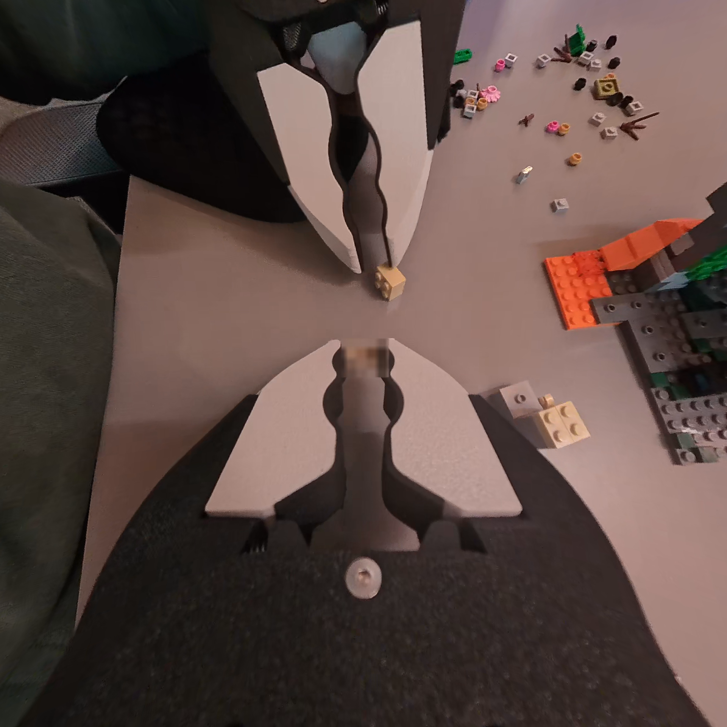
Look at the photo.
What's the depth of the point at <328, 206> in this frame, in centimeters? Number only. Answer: 14.9
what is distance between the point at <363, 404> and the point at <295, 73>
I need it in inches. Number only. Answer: 5.9
